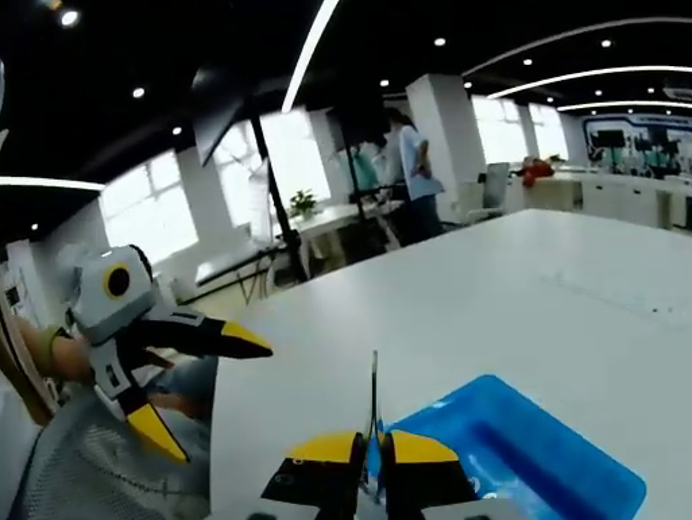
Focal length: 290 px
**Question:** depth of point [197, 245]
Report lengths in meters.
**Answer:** Around 3.891 m

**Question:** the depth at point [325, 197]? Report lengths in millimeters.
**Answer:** Around 4329 mm

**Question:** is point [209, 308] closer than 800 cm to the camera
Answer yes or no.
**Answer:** Yes

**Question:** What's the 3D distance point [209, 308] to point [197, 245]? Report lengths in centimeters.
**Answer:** Around 111.1 cm

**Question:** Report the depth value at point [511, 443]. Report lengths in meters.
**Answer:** Around 0.161 m

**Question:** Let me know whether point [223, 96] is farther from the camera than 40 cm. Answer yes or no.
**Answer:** Yes

